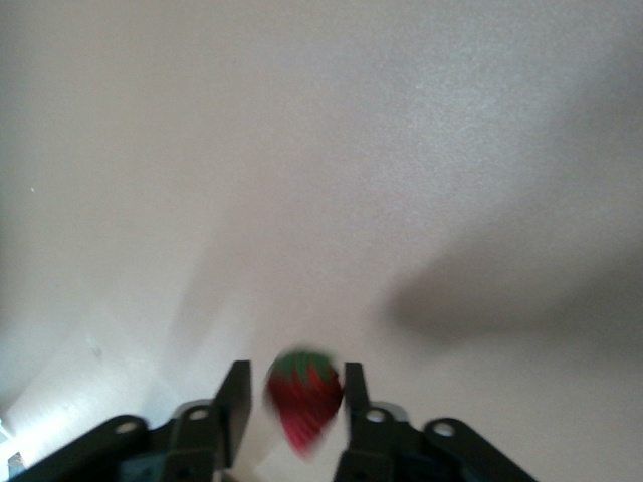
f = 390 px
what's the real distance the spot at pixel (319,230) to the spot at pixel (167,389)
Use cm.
26.8
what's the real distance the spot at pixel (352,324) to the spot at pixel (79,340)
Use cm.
40.7
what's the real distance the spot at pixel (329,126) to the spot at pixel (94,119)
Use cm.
22.0
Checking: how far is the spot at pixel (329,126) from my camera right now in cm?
19.0
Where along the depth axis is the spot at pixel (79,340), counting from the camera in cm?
46.9
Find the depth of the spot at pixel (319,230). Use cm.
21.2
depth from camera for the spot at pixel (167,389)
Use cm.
37.6
